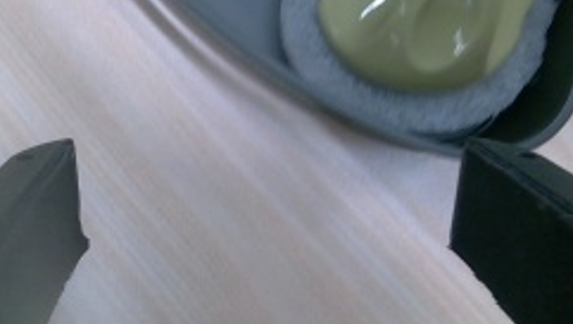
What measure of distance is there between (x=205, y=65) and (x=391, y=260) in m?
0.096

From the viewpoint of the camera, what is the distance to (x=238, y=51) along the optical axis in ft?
0.559

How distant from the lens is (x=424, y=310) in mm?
196

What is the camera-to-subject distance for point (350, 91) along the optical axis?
15.9 cm

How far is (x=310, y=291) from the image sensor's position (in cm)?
19.1

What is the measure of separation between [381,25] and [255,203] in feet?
0.248

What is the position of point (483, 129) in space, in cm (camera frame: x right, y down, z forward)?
(6.1, -1.0, 17.0)

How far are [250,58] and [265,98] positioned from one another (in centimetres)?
1.9

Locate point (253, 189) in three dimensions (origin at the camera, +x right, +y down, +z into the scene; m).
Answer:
(-0.012, 0.010, 0.186)

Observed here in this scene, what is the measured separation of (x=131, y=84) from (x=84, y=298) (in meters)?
0.080

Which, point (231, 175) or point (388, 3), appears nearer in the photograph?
point (388, 3)

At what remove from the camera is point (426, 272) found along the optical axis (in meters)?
0.194

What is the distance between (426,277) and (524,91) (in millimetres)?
72

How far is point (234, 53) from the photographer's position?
18.0 cm

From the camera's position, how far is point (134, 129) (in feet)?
0.590

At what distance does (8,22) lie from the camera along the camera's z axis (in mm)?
172

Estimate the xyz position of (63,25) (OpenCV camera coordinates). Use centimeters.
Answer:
(-8.0, -4.9, 17.4)

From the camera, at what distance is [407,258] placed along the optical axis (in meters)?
0.193

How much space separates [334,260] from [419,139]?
56 mm

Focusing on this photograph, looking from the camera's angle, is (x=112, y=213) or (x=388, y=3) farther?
(x=112, y=213)
